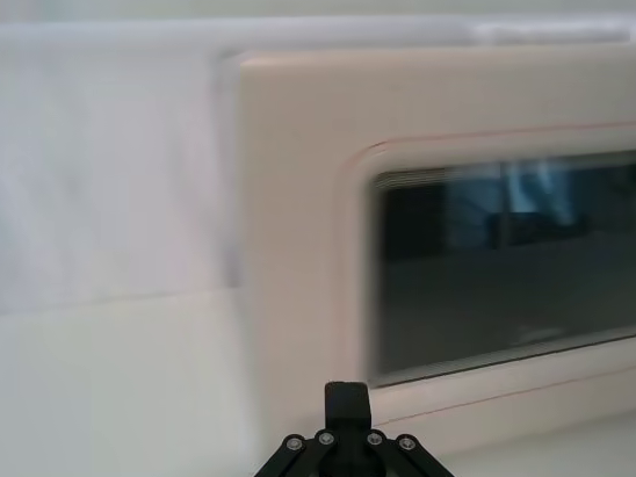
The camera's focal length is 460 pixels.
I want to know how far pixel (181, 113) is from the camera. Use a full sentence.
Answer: The camera's distance to pixel (181, 113) comes out to 46.3 cm.
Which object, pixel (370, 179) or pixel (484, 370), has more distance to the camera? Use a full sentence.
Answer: When pixel (370, 179) and pixel (484, 370) are compared by camera distance, the farther is pixel (484, 370).
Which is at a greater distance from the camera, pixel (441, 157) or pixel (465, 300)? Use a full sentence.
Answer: Ranking pixel (441, 157) and pixel (465, 300) by depth, the farther comes out as pixel (465, 300).
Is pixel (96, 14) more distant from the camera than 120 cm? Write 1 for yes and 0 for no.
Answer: 0
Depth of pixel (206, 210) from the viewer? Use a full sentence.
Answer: In this image, the depth of pixel (206, 210) is roughly 50.7 cm.
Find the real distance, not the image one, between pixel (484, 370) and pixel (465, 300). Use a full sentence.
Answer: The distance of pixel (484, 370) from pixel (465, 300) is about 5.0 cm.
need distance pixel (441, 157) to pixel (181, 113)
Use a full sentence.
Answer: The distance of pixel (441, 157) from pixel (181, 113) is about 33.1 cm.
